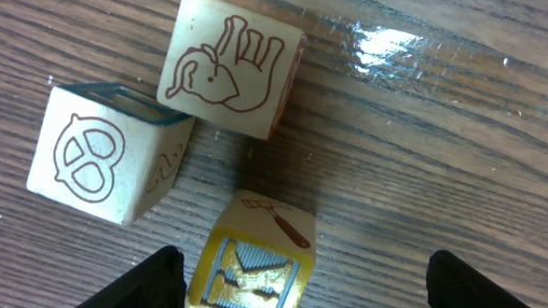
Input: Would the left arm have the shorter reach to the wooden block at column 112, row 143, if arms stood at the photo's left and right edges?
Output: yes
Input: If the picture were rotated 90 degrees to the left, would the butterfly cube at column 256, row 264 sit above or below the wooden block at column 112, row 143?
Output: above
Input: Suppose the picture is drawn on a screen starting at its bottom row. Which shows up first, the wooden block at column 112, row 143 or the butterfly cube at column 256, row 264?
Output: the butterfly cube
